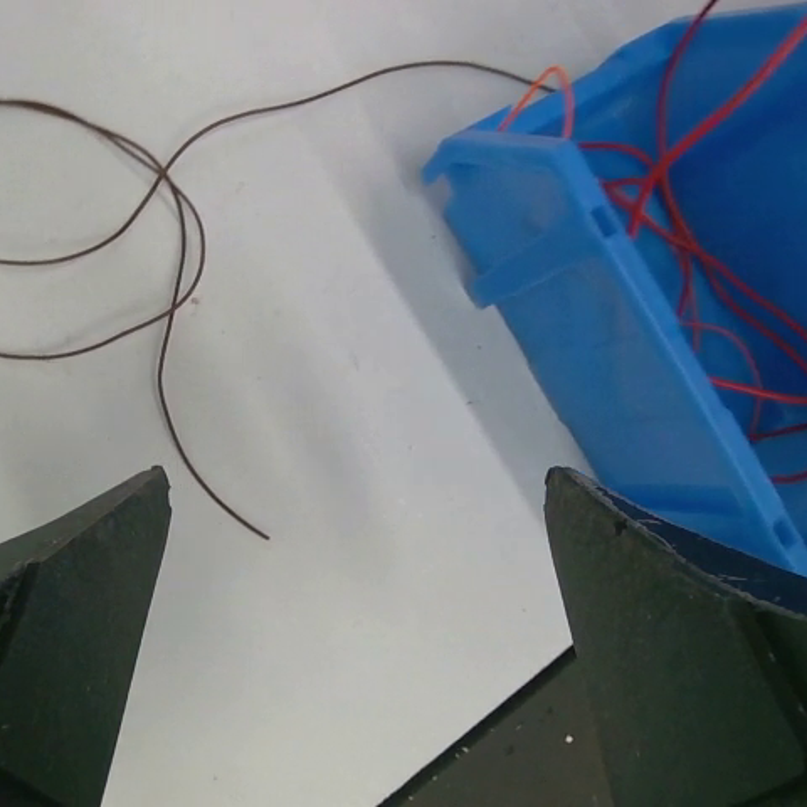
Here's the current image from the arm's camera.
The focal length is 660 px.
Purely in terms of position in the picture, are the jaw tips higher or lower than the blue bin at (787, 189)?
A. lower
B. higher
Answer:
A
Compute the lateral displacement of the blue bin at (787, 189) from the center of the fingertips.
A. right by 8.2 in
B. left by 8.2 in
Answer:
A
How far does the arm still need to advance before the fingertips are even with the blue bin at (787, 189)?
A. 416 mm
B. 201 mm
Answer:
B
